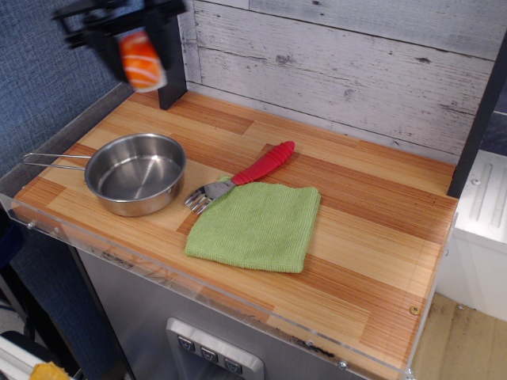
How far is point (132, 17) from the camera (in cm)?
37.7
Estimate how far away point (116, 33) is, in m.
0.383
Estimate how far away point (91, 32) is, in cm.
37.1
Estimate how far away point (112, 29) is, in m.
0.381
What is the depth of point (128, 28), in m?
0.382
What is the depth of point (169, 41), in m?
0.386
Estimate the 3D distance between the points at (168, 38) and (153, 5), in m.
0.027
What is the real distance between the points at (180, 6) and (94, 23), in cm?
6.8
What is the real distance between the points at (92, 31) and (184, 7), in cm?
7.3
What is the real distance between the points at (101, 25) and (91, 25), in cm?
0.8
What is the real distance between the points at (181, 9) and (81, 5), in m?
0.076
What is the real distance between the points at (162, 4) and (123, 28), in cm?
3.6
